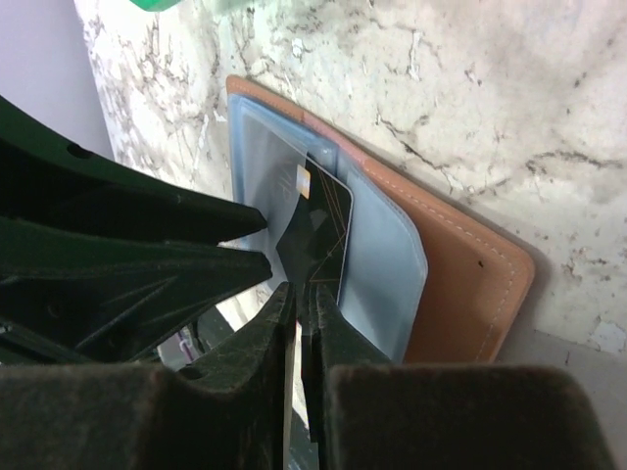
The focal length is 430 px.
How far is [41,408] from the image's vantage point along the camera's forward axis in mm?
32

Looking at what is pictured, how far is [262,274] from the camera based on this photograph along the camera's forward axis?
176 millimetres

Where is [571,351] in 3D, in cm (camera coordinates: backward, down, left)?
(-9.4, 2.6, -5.9)

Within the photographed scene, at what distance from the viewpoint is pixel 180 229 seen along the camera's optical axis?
0.189 meters

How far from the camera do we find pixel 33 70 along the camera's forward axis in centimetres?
60.1

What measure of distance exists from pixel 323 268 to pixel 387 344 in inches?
1.55

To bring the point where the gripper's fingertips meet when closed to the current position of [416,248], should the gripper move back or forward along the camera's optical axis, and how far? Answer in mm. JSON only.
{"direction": "back", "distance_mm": 28}

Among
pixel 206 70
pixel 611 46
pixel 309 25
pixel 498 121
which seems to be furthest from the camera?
pixel 206 70

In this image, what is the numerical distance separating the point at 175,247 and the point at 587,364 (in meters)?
0.134

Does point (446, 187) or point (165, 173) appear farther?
point (165, 173)

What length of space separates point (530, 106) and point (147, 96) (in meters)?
0.350

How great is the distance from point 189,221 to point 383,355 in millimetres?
128

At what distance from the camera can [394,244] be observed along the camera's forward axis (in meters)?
0.130

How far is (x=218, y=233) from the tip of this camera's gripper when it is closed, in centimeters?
6.4

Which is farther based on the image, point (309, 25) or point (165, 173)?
point (165, 173)

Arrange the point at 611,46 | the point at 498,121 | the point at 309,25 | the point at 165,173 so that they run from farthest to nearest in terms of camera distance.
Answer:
the point at 165,173 > the point at 309,25 > the point at 498,121 > the point at 611,46

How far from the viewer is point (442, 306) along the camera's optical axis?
0.401 ft

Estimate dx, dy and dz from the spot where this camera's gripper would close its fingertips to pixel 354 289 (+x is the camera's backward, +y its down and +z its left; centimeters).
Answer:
(-0.5, 0.0, -1.9)

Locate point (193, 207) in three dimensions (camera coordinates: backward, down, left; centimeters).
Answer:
(-18.0, -1.2, 5.0)

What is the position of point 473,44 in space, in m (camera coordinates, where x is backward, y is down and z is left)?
(-0.094, -0.043, -0.036)

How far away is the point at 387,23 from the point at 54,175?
13.0cm

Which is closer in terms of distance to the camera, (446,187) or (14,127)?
(446,187)

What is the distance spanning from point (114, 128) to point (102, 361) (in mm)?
505

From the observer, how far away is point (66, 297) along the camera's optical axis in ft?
0.531

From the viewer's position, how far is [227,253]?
0.168 meters

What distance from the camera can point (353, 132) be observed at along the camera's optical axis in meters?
0.140

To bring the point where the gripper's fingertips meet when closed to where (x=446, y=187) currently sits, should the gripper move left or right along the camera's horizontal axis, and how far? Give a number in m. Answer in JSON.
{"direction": "right", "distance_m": 0.039}
